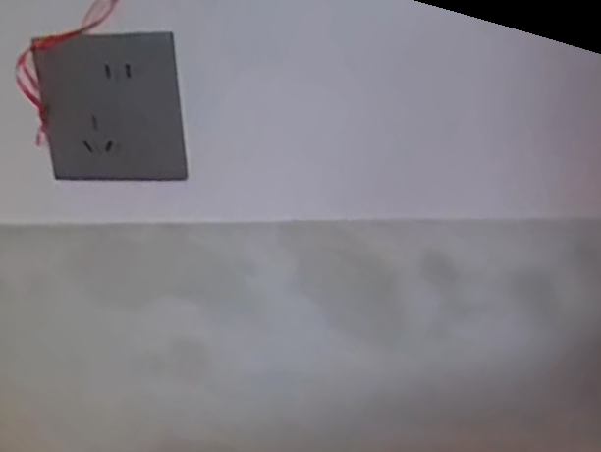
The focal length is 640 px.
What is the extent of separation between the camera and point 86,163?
41.1cm

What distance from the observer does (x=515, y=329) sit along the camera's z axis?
0.406 m

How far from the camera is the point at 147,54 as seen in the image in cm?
38.3

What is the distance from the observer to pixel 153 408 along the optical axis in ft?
1.536

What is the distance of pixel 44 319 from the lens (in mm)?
453

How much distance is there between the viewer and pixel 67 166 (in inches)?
16.33

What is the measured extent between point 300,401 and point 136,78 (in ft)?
0.788

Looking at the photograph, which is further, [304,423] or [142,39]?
[304,423]

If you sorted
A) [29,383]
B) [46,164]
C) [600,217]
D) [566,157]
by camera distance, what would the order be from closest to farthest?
1. [566,157]
2. [600,217]
3. [46,164]
4. [29,383]

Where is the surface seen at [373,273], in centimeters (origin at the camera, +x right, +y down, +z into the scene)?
(4.7, 3.0, 41.0)

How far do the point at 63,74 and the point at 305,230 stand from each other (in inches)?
6.97

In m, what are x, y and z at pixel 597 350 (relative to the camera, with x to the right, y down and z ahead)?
(0.188, 0.079, 0.408)

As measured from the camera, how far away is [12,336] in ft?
1.525

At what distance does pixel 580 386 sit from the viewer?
0.411 m

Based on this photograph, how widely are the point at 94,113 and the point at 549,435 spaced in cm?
35.6

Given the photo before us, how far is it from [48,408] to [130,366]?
84 mm

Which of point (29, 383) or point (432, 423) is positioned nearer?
point (432, 423)

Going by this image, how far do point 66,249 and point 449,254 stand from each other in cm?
24.9

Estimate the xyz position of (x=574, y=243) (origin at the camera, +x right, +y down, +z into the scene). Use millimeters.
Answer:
(171, 11, 400)

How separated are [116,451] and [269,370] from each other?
0.486ft

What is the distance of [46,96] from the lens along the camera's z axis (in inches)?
15.86

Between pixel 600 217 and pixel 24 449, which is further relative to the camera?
pixel 24 449

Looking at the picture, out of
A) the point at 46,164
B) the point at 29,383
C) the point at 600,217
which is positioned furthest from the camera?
the point at 29,383
